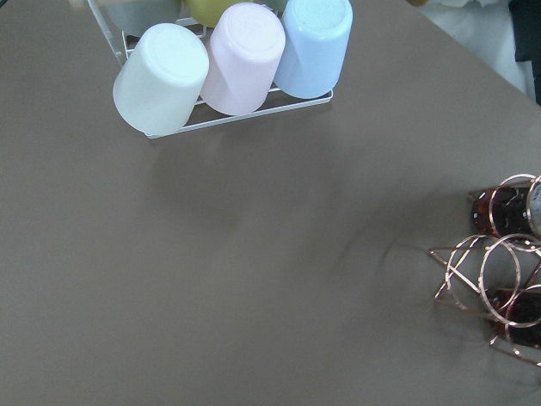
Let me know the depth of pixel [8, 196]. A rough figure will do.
~42 cm

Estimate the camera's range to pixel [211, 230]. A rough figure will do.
~43 cm

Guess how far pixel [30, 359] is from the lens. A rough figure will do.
~41 cm

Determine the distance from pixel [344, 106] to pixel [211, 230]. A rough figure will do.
~20 cm

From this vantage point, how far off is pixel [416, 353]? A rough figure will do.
~44 cm

